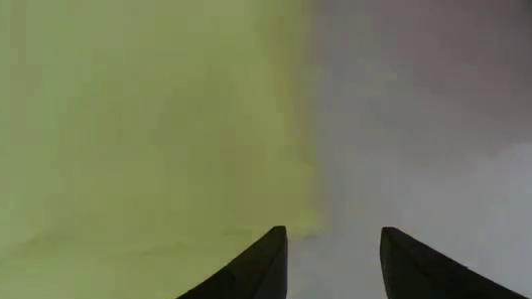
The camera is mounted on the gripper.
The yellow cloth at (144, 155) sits 5.9 inches from the camera.
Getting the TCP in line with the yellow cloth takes 3.3 inches left and 0.6 inches up.
